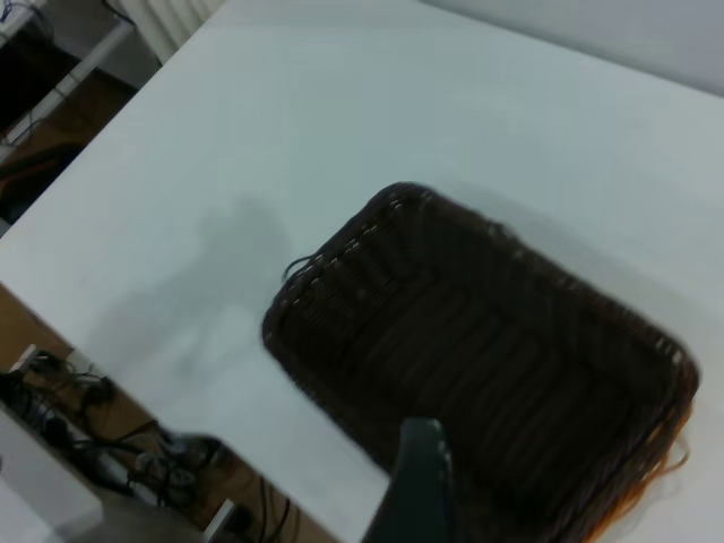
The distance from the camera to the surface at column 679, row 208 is 26 inches.
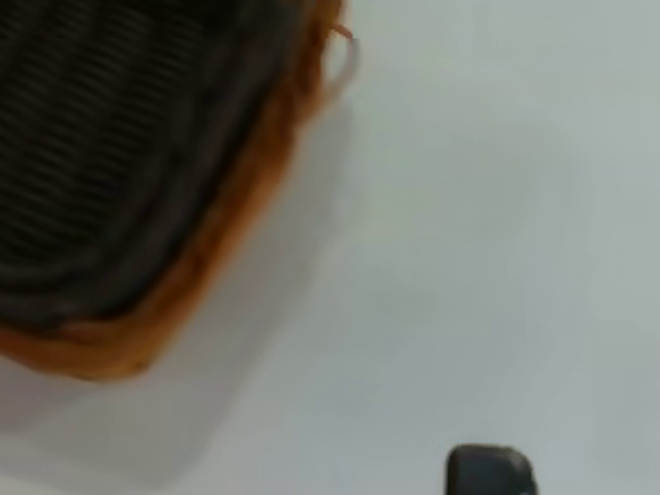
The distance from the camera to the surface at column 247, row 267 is 22 inches.
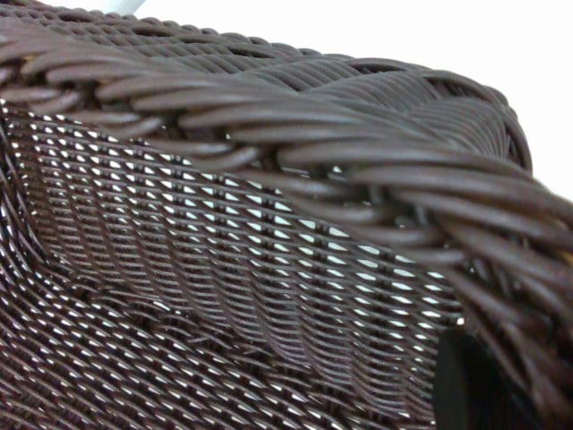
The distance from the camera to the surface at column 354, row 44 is 15 inches.
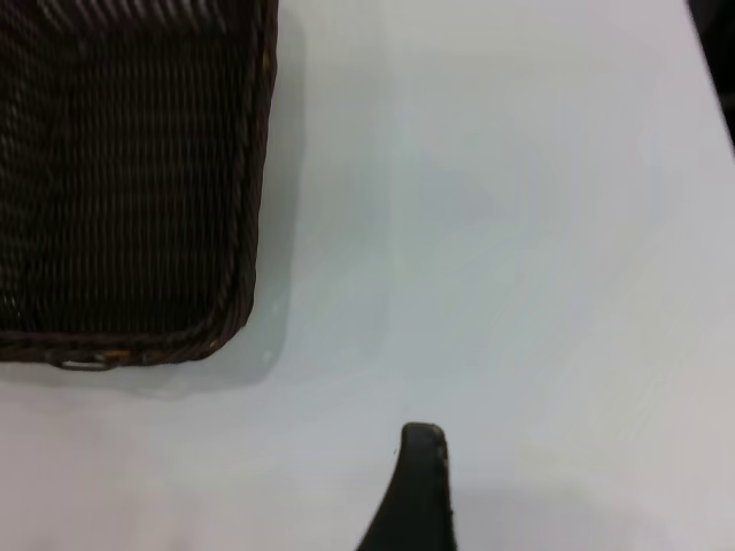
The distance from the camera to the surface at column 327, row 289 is 19 inches.
